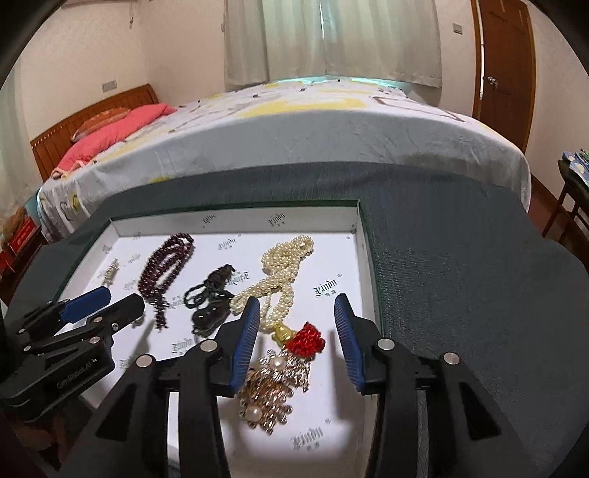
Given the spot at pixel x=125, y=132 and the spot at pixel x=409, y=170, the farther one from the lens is the spot at pixel x=125, y=132.
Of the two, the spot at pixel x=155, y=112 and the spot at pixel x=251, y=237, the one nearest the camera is the spot at pixel x=251, y=237.
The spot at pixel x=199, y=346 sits 2.9in from the camera.
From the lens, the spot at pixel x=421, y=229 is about 8.5in away.
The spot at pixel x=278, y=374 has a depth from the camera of 4.5in.
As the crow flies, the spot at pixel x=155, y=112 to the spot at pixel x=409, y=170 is 61.1in.
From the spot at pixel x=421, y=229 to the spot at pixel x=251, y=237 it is 7.0in.
